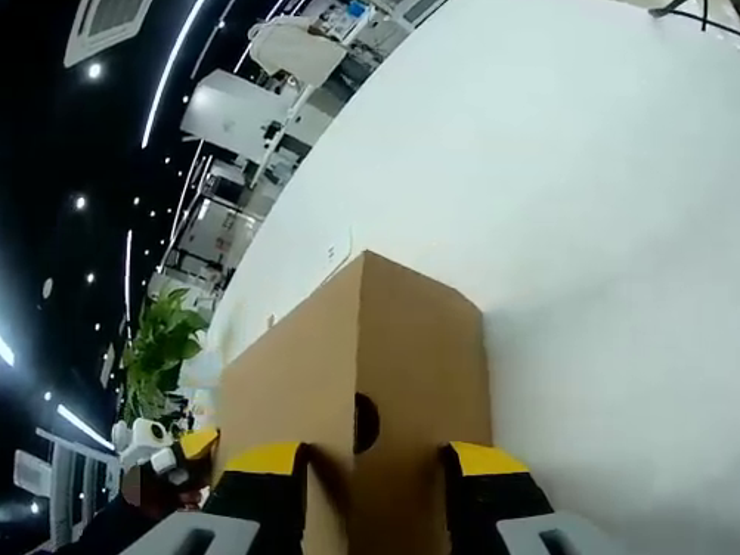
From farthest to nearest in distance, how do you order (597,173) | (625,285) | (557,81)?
(557,81)
(597,173)
(625,285)

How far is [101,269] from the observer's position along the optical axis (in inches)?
152.73

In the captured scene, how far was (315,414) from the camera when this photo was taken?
0.367 feet

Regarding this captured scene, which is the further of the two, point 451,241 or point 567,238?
point 451,241

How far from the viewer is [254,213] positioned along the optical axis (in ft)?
18.86

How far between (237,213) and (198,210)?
34.66 inches

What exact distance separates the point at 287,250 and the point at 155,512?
0.54m

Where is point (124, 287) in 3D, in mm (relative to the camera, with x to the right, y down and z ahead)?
(-4892, 65, 4806)

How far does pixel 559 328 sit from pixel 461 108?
0.26m

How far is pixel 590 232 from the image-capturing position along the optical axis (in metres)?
0.14

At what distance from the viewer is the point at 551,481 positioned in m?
0.10

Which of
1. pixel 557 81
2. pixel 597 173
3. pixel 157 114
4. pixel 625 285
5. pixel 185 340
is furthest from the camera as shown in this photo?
pixel 157 114

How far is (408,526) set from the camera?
3.27 inches

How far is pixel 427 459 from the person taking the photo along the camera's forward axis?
0.10 m

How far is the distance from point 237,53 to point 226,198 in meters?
3.22

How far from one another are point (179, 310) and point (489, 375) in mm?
827

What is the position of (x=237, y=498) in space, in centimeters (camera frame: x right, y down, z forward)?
(-3.5, 5.7, 6.1)

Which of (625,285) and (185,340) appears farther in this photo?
(185,340)

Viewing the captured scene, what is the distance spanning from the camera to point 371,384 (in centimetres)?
10.3

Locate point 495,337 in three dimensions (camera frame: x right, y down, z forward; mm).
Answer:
(74, 34, 169)

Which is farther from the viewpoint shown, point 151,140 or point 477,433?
point 151,140

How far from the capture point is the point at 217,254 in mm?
6229

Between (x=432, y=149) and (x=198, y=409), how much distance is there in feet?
4.20
